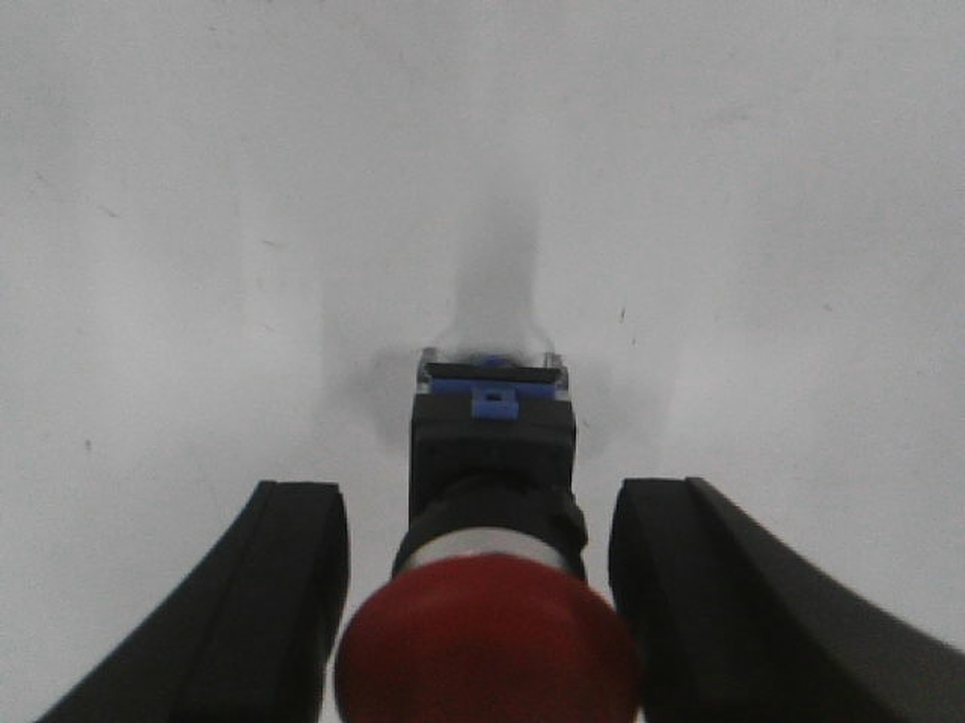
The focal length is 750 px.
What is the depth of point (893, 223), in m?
0.16
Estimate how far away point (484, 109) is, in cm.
14.6
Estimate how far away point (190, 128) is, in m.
0.14
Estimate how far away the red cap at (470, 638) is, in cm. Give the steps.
Physical span ≈ 3.5 cm
Opposite edges: (343, 638), (631, 638)
Apparent span = 631 - 343 = 288 px
Distance from the camera = focal length * physical span / apparent span = 750 * 3.5 / 288 = 9.1 cm
